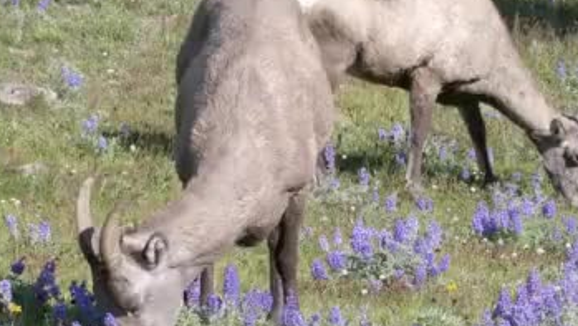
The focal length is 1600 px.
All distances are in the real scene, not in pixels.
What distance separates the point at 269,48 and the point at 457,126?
7.54 metres

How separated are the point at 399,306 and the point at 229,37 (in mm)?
2054

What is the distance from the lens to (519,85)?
50.8ft

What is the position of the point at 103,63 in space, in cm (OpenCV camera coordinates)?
(-207, -111, 1789)

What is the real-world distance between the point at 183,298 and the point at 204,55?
1929 mm

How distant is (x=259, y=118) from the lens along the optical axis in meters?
9.36

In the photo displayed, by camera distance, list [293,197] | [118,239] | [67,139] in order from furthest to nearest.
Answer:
[67,139], [293,197], [118,239]

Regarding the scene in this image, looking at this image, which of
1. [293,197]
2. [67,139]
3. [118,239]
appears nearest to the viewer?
[118,239]

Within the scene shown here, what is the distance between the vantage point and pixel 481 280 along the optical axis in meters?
11.2

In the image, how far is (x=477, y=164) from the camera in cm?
1570

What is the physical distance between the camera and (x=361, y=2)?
14.6 meters

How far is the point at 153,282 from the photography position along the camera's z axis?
26.8 ft

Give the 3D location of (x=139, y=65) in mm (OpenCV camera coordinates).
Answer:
(-1662, -1091, 17894)

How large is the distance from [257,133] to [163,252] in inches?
52.0

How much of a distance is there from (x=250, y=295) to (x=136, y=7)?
1074cm

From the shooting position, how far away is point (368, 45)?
1465cm

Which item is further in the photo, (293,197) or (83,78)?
(83,78)

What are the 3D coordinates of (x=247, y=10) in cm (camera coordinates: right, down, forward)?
(-27, -99, 1040)

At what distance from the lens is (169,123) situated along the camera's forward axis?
16.2 meters

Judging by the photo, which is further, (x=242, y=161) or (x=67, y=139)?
(x=67, y=139)

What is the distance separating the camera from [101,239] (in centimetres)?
781

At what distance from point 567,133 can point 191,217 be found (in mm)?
7554

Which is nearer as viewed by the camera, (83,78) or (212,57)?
(212,57)
